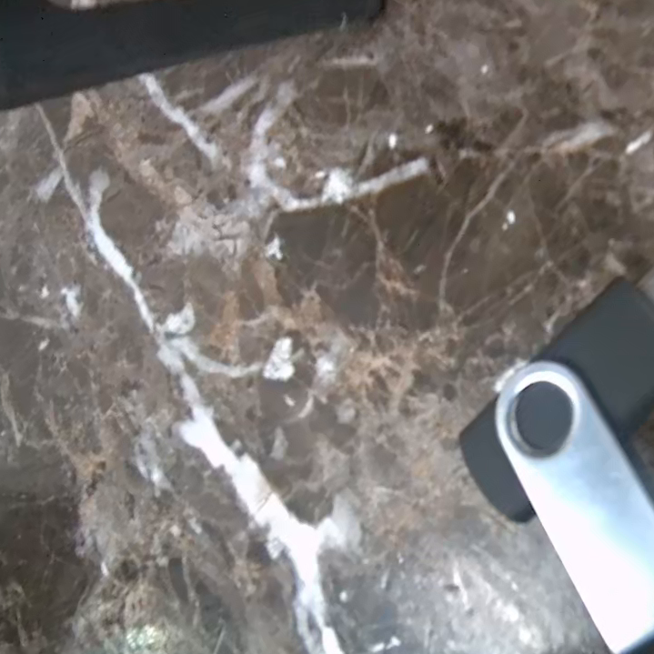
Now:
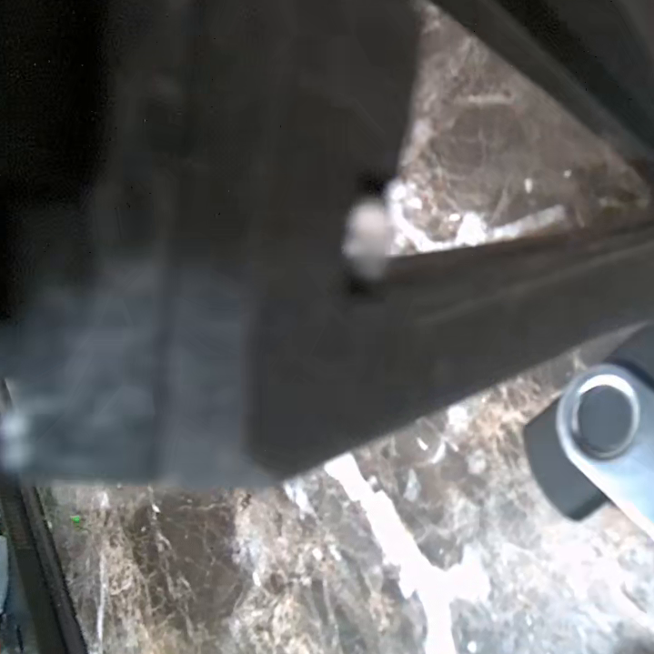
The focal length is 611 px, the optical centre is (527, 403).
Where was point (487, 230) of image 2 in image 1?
[353, 185]
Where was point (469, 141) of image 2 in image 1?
[334, 101]
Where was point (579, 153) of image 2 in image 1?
[441, 109]
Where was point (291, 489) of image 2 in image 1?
[145, 467]
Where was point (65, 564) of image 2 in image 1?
out of view
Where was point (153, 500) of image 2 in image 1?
out of view
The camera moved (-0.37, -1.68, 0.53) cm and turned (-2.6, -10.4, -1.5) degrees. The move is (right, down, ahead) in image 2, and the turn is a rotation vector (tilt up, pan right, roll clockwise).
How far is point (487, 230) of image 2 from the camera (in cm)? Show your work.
In image 1: (353, 185)
Lens distortion: small, but non-square pixels can throw off triangulation
Estimated depth ≈ 13.2 cm
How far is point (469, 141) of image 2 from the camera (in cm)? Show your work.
In image 1: (334, 101)
Lens distortion: small, but non-square pixels can throw off triangulation
Estimated depth ≈ 13.7 cm
